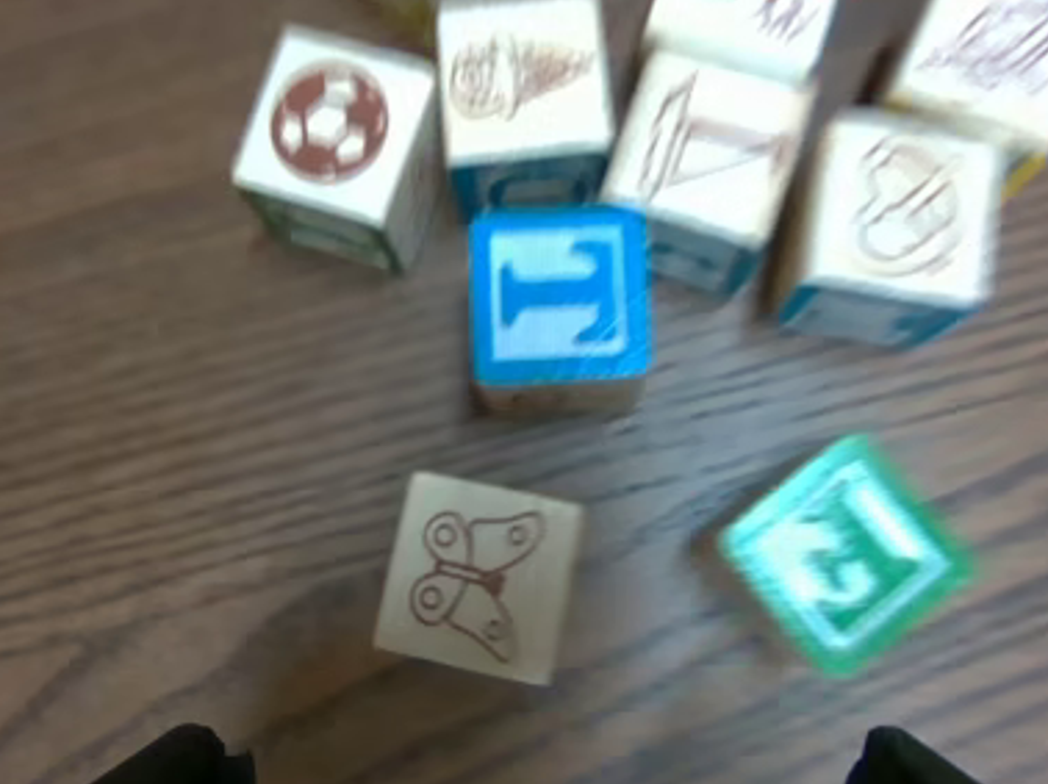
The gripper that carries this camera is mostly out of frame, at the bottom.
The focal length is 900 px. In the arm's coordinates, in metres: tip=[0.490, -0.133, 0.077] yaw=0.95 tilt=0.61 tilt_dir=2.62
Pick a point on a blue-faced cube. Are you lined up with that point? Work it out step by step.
Blue-faced cube: pixel (558, 308)
Spot straight below the gripper: (537, 692)
Error right in the image ≈ 0.005 m
Error up in the image ≈ 0.067 m
Image right, in the arm's axes = (cos(yaw), sin(yaw)) = (cos(0.95), sin(0.95)) = (0.582, 0.813)
Image up, in the arm's axes = (-sin(yaw), cos(yaw)) = (-0.813, 0.582)
Move = error right × image right + error up × image up = 0.005 × (0.582, 0.813) + 0.067 × (-0.813, 0.582) = (-0.052, 0.043) m
New position = tip + move = (0.490, -0.133) + (-0.052, 0.043) = (0.438, -0.090) m
Length of the move = √((-0.052)² + 0.043²) = 0.067 m
Lined up (within 0.02 m)? 0.067 ≥ 0.02, so no
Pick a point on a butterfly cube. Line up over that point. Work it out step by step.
Butterfly cube: pixel (478, 574)
Spot straight below the gripper: (537, 692)
Error right in the image ≈ -0.008 m
Error up in the image ≈ 0.022 m
Image right, in the arm's axes = (cos(yaw), sin(yaw)) = (cos(0.95), sin(0.95)) = (0.582, 0.813)
Image up, in the arm's axes = (-sin(yaw), cos(yaw)) = (-0.813, 0.582)
Move = error right × image right + error up × image up = -0.008 × (0.582, 0.813) + 0.022 × (-0.813, 0.582) = (-0.023, 0.006) m
New position = tip + move = (0.490, -0.133) + (-0.023, 0.006) = (0.467, -0.127) m
Length of the move = √((-0.023)² + 0.006²) = 0.024 m
Already lined up (within 0.02 m)? 0.024 ≥ 0.02, so no
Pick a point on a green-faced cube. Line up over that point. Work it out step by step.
Green-faced cube: pixel (841, 552)
Spot straight below the gripper: (537, 692)
Error right in the image ≈ 0.050 m
Error up in the image ≈ 0.027 m
Image right, in the arm's axes = (cos(yaw), sin(yaw)) = (cos(0.95), sin(0.95)) = (0.582, 0.813)
Image up, in the arm's axes = (-sin(yaw), cos(yaw)) = (-0.813, 0.582)
Move = error right × image right + error up × image up = 0.050 × (0.582, 0.813) + 0.027 × (-0.813, 0.582) = (0.007, 0.056) m
New position = tip + move = (0.490, -0.133) + (0.007, 0.056) = (0.497, -0.077) m
Length of the move = √(0.007² + 0.056²) = 0.056 m
Already lined up (within 0.02 m)? 0.056 ≥ 0.02, so no
